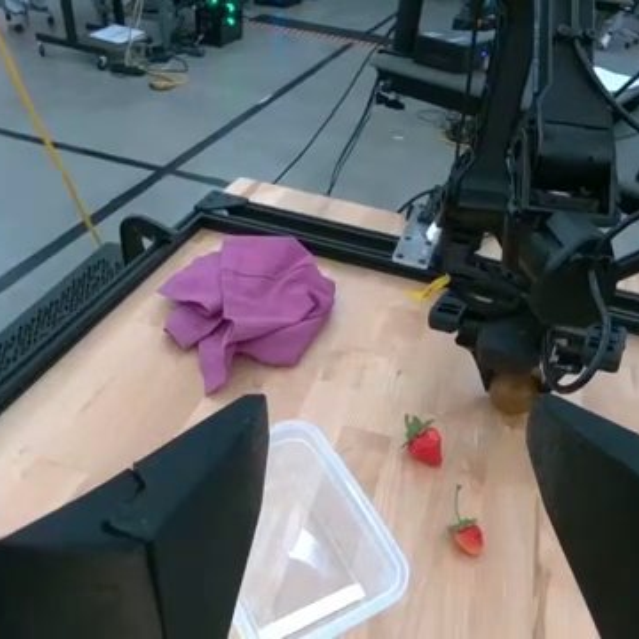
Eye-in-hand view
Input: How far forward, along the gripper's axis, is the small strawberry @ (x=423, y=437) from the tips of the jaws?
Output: ~36.7 cm
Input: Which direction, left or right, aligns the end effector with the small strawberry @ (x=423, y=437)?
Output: right
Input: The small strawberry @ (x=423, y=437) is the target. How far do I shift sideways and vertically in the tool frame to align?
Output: right by 5.5 cm, down by 22.3 cm
